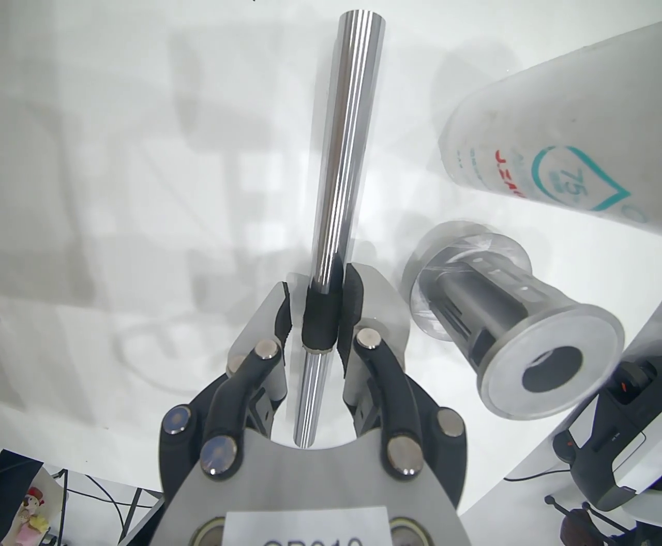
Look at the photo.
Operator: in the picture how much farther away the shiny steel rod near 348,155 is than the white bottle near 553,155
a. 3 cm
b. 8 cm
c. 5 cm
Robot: c
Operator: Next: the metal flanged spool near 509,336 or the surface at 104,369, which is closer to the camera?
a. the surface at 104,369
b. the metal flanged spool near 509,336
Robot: b
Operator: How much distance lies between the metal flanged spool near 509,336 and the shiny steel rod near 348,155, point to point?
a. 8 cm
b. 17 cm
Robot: a
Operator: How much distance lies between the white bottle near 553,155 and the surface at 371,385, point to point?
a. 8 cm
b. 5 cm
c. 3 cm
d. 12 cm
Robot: a
